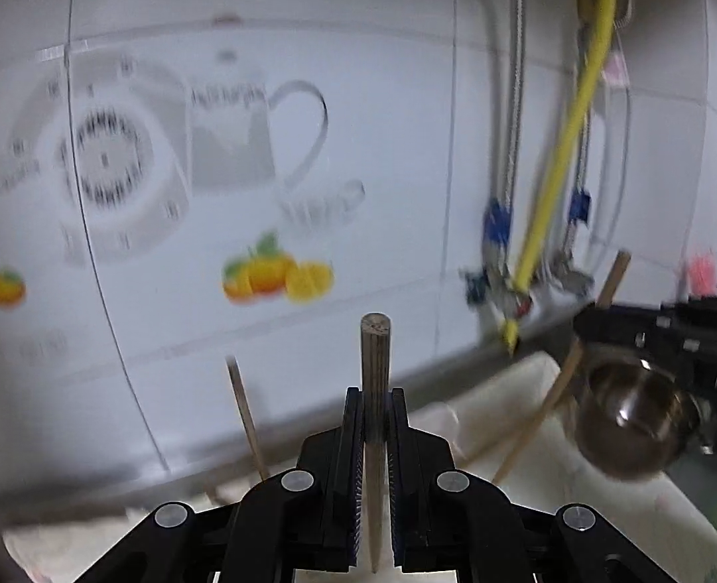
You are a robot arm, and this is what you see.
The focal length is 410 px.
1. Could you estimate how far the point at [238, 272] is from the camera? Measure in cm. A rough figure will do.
32 cm
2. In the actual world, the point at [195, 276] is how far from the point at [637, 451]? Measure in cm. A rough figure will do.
50 cm
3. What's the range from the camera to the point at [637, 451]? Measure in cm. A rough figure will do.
37 cm
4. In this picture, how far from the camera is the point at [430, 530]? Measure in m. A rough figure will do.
0.07 m
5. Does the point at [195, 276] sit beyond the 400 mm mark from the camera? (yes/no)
No
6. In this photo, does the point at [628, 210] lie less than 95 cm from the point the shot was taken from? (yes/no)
Yes
